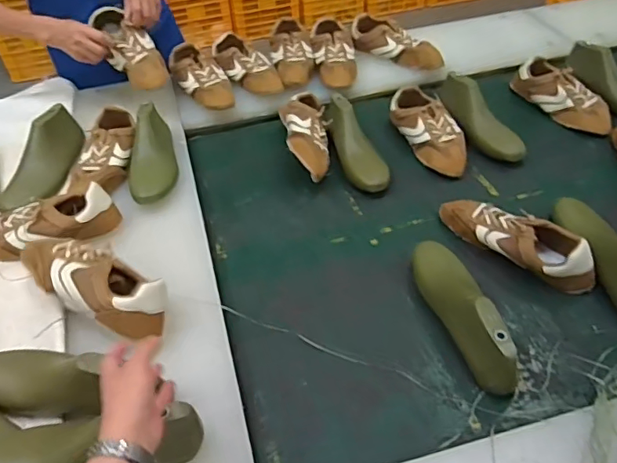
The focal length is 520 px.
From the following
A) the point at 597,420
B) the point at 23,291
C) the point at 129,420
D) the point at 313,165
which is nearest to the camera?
the point at 129,420

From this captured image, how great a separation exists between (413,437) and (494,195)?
20.84 inches

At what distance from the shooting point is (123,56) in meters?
1.158

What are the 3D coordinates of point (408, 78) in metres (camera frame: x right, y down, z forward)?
(0.245, -0.377, 1.295)

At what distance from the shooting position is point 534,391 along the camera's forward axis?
74.1cm

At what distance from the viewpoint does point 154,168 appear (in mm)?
985

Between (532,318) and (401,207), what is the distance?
1.017 feet

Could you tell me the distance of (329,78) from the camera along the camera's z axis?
4.004 feet

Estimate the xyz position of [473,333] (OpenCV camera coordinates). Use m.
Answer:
(0.228, 0.141, 0.733)

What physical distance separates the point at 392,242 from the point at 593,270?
32.2 cm

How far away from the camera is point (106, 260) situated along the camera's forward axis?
748 millimetres

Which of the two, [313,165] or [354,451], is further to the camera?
[313,165]

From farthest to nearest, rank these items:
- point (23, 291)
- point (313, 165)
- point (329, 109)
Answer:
1. point (329, 109)
2. point (313, 165)
3. point (23, 291)

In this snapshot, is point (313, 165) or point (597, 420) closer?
point (597, 420)

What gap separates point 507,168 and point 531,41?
0.538 m

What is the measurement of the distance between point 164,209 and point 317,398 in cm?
45.1

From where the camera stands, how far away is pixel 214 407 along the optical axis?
0.681 m

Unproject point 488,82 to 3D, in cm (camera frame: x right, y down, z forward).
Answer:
(44.6, -36.8, 130.9)

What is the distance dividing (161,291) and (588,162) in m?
0.977

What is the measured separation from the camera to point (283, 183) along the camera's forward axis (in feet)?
3.642

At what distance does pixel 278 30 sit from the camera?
53.43 inches

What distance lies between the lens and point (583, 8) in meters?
1.484

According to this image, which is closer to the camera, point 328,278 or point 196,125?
point 328,278
